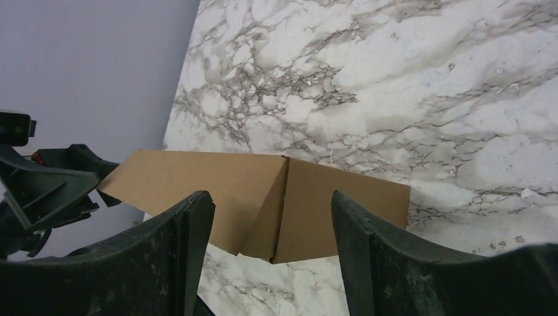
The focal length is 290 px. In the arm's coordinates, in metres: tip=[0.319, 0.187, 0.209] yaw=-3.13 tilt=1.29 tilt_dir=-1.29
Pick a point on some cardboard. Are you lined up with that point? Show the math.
Cardboard: pixel (272, 190)
Where the gripper would land if lowered vertically: (291, 199)
Error right in the picture ≈ -0.006 m
Error up in the picture ≈ 0.004 m
Picture right, in the arm's axes = (cos(yaw), sin(yaw)) = (cos(-3.13), sin(-3.13)) = (-1.000, -0.012)
Picture up, in the arm's axes = (-sin(yaw), cos(yaw)) = (0.012, -1.000)
Move = error right × picture right + error up × picture up = -0.006 × (-1.000, -0.012) + 0.004 × (0.012, -1.000) = (0.006, -0.004) m
Goal = tip + move = (0.319, 0.187) + (0.006, -0.004) = (0.325, 0.183) m
Distance to move = √(0.006² + (-0.004)²) = 0.007 m
Lined up (within 0.02 m)? 0.007 < 0.02, so yes
